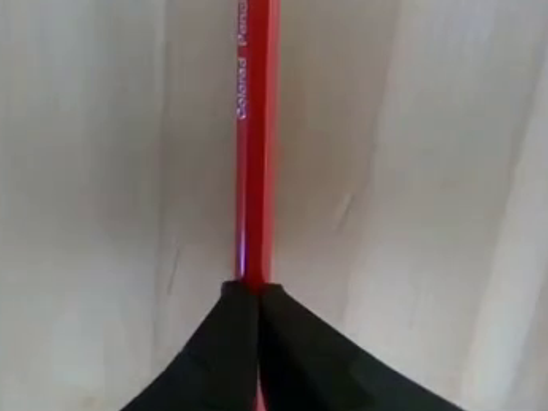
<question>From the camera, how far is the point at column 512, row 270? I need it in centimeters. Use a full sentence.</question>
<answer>Measured from the camera, the point at column 512, row 270 is 12.9 centimeters away.</answer>
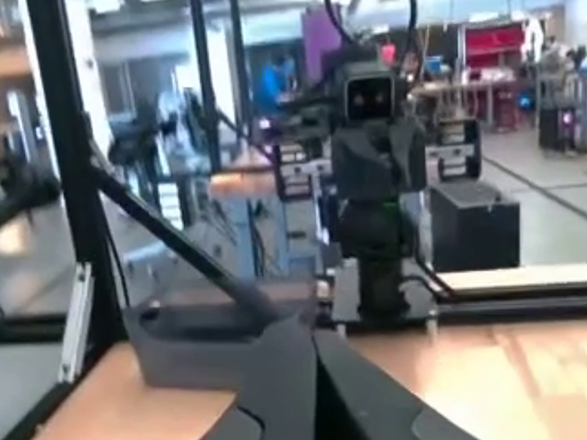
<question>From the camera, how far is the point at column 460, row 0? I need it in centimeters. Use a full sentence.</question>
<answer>Measured from the camera, the point at column 460, row 0 is 468.7 centimeters away.</answer>
